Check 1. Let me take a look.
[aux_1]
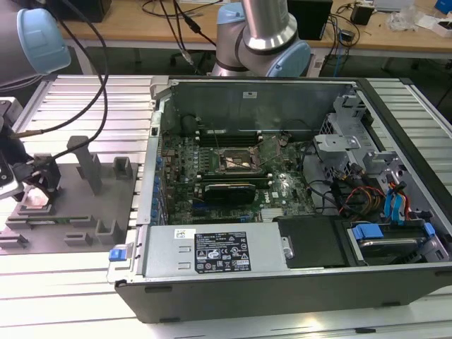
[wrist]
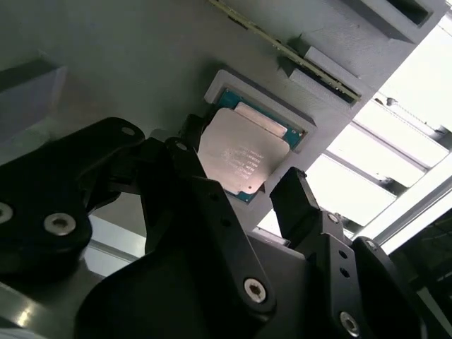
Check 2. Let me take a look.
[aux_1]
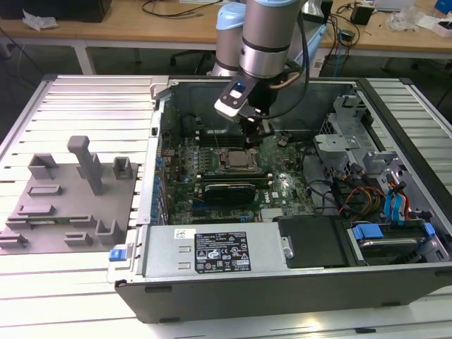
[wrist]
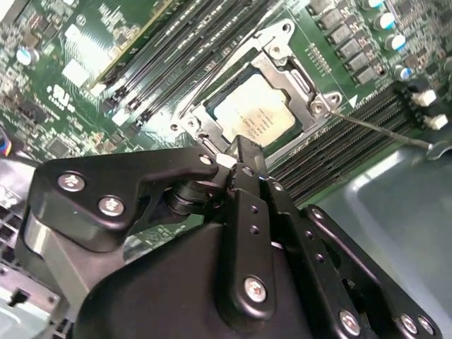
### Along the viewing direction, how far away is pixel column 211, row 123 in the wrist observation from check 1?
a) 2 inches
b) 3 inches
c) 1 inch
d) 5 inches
d)

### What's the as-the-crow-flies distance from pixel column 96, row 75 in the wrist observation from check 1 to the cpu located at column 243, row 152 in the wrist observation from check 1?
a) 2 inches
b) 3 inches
b)

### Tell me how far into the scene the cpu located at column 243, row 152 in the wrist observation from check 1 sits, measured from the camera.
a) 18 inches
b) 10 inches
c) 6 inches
c)

